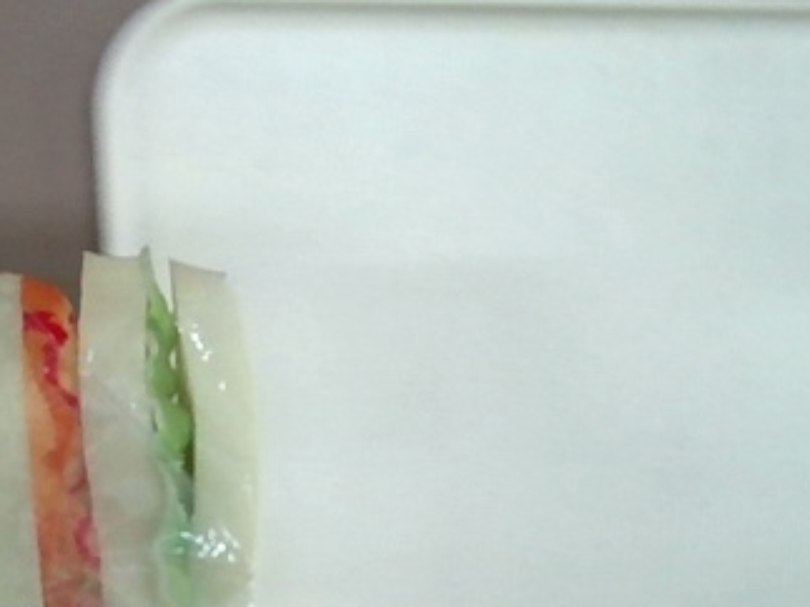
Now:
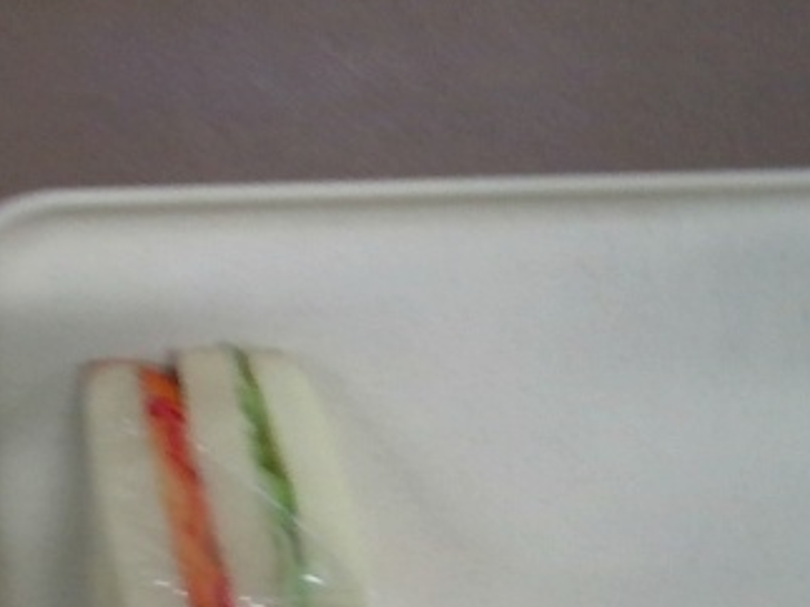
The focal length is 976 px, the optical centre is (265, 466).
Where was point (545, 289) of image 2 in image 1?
[570, 86]
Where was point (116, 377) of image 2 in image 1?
moved
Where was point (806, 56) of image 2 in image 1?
out of view
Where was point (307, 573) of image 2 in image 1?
moved
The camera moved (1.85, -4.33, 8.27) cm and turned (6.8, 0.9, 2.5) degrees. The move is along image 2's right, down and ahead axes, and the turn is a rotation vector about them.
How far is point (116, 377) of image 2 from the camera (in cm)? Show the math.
Match in image 1: it moved, so can't triangulate
Depth by eye ~ 20.5 cm
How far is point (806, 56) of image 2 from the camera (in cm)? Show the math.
Match in image 1: out of view, so can't triangulate
Depth by eye ~ 22.6 cm
